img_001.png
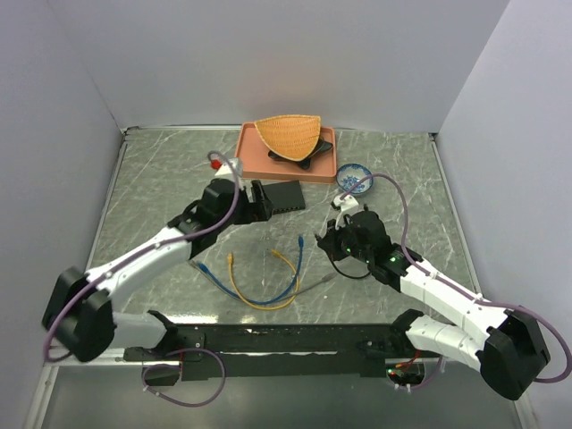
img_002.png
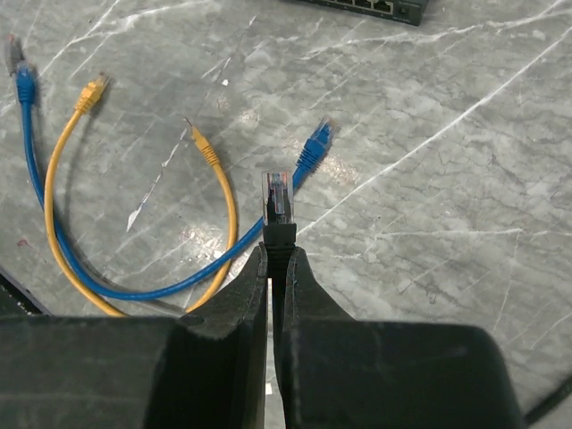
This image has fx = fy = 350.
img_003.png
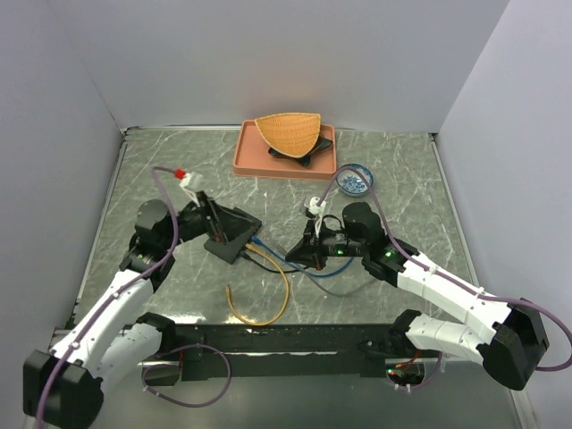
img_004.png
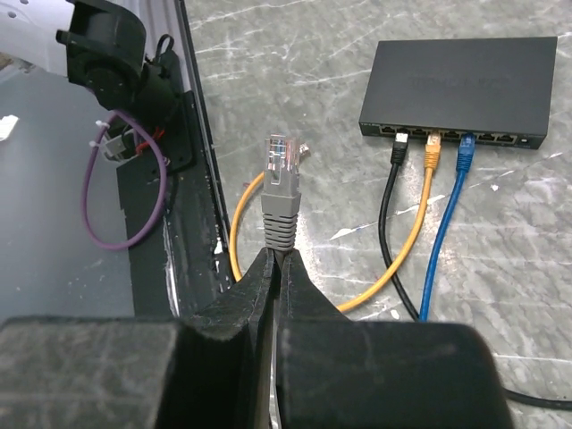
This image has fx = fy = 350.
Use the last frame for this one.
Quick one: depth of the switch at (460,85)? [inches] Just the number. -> 13
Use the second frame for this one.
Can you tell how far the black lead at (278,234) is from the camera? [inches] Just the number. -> 5
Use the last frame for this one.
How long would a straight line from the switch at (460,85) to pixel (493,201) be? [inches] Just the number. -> 4
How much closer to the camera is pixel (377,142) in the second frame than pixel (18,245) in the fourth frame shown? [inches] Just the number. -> 9
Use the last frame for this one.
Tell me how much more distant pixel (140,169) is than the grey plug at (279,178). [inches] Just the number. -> 13
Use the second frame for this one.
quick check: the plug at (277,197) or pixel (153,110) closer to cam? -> plug at (277,197)
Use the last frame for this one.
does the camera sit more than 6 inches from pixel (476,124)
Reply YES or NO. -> YES
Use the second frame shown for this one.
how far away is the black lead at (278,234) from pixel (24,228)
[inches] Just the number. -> 12
